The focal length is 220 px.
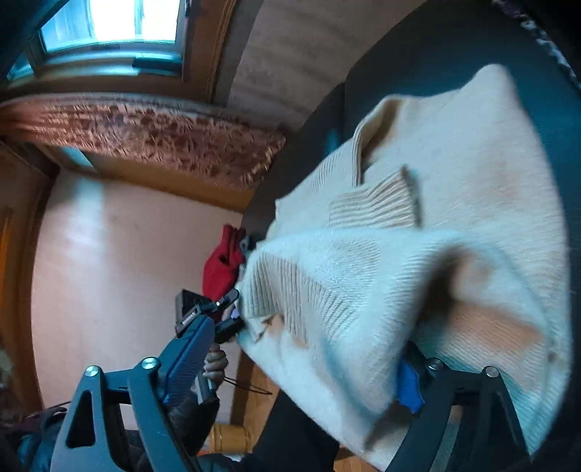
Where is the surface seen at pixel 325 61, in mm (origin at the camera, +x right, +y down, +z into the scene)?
(105, -550, 467)

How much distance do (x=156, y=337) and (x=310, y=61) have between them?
203.8cm

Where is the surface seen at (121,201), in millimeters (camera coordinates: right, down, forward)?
(-1519, -457, 1575)

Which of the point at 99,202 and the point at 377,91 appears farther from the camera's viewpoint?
the point at 99,202

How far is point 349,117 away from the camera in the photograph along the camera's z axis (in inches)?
11.54

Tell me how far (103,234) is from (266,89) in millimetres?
1825

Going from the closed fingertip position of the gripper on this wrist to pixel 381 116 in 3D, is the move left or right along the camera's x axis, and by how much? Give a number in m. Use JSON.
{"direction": "right", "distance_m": 0.092}

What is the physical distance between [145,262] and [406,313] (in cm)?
197.9

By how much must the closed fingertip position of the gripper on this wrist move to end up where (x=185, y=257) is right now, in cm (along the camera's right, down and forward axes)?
(-88.3, 0.9, 161.9)

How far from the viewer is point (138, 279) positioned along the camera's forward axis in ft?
5.119

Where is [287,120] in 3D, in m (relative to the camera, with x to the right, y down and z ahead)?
(-0.008, -0.488, 0.733)

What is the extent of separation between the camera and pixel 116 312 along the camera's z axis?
1424 mm

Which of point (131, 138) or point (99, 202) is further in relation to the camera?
point (99, 202)

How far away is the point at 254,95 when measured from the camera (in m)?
0.637

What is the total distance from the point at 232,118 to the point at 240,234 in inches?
16.52

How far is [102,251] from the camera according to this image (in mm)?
1443

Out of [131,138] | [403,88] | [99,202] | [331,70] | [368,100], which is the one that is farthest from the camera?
[99,202]

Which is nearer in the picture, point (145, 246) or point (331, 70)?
point (331, 70)

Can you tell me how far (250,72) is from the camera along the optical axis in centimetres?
54.1

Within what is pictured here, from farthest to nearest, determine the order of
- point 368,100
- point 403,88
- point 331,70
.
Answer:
point 331,70, point 368,100, point 403,88

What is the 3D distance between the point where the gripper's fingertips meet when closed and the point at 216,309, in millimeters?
380

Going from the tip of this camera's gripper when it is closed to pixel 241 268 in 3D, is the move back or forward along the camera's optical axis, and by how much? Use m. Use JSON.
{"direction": "forward", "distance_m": 0.418}

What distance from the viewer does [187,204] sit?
5.839 ft

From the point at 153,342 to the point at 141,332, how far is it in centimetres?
13.0

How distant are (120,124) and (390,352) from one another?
1116mm

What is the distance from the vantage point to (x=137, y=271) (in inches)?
61.63

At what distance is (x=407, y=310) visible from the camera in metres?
0.086
